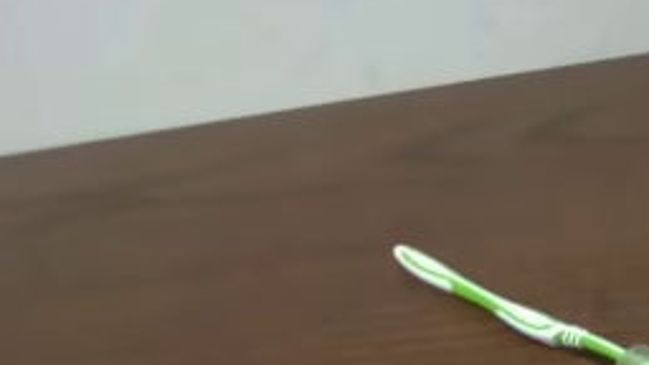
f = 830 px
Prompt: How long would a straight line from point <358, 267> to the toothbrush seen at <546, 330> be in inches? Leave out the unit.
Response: 4.8

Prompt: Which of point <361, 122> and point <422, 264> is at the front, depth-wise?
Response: point <422, 264>

